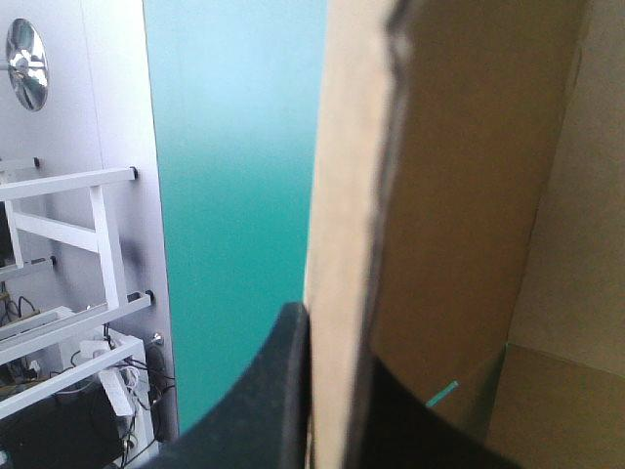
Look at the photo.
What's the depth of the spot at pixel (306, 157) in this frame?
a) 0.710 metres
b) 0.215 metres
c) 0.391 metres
c)
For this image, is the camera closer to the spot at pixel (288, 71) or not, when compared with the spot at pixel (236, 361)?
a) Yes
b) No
a)
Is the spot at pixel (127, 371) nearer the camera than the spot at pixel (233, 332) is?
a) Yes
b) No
b)
